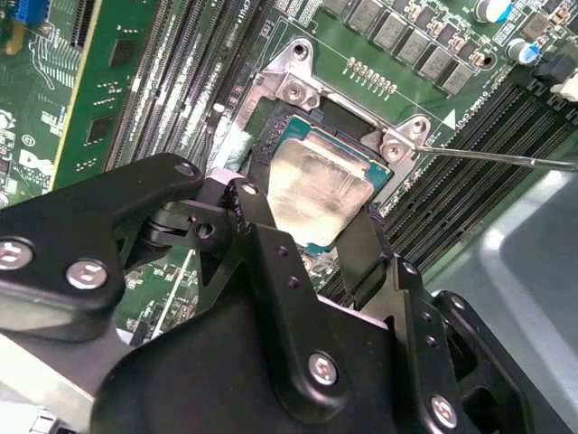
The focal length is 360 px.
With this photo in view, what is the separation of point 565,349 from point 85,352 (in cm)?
14.7

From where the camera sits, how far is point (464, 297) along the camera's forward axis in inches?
6.64

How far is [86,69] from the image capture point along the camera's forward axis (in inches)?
4.06

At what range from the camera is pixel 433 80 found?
13.3 centimetres

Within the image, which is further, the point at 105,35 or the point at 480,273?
the point at 480,273

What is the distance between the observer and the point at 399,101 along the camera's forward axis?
13.9 cm

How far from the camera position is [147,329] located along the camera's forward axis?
217mm

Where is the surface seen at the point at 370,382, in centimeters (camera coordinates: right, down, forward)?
(1.7, 3.4, 7.3)

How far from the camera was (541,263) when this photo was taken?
14.5cm

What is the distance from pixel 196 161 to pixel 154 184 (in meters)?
0.06

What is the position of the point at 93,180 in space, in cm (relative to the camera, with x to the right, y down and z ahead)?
(-4.4, -0.8, 8.1)

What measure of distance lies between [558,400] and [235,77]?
158mm

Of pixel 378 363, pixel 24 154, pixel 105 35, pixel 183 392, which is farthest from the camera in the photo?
pixel 24 154

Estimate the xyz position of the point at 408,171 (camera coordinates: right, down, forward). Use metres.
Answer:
(0.052, -0.019, 0.153)

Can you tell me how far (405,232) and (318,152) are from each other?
0.218 feet

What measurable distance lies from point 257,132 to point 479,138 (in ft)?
0.30

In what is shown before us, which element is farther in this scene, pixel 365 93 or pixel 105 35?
pixel 365 93

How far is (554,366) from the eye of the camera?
0.12 m

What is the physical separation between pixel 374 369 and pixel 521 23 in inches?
5.01

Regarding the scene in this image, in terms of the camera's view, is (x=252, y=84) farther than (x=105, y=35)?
Yes

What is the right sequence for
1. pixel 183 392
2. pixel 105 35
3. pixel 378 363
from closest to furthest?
pixel 183 392 → pixel 378 363 → pixel 105 35

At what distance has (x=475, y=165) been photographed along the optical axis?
15.2 centimetres

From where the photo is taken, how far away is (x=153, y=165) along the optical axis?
0.10m
